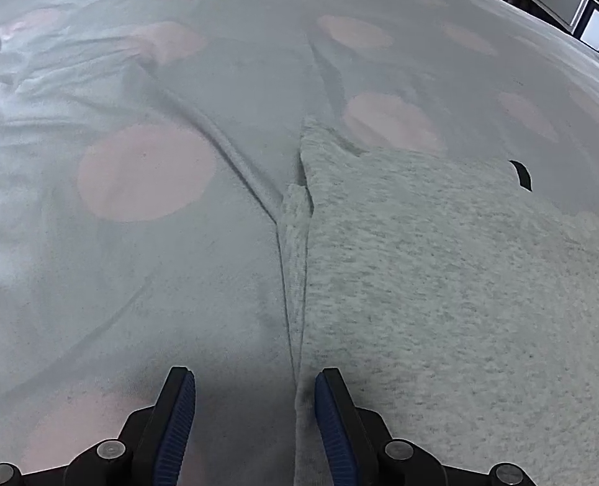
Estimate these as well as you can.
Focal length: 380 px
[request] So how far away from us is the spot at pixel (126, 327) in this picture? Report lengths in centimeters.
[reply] 13.4 cm
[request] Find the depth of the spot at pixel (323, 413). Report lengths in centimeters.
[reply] 10.2 cm
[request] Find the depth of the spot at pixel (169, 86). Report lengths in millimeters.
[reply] 222 mm
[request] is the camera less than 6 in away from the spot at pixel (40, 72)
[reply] no
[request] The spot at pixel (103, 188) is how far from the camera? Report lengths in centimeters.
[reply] 16.9 cm
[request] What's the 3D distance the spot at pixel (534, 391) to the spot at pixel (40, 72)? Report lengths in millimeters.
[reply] 367 mm
